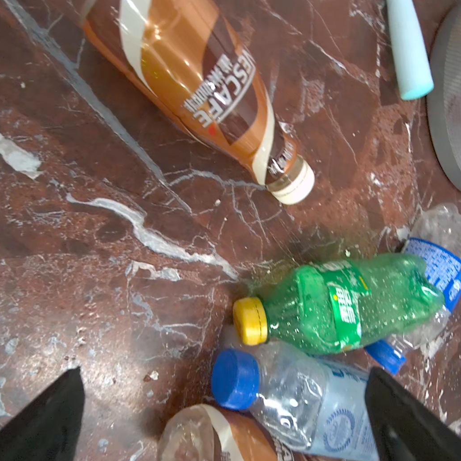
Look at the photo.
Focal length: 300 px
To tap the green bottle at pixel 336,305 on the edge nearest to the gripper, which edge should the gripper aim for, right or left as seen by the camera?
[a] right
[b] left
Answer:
b
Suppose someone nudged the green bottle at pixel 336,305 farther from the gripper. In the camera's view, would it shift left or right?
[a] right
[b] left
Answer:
a
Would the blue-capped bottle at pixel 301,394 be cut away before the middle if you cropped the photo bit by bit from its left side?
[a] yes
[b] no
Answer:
b
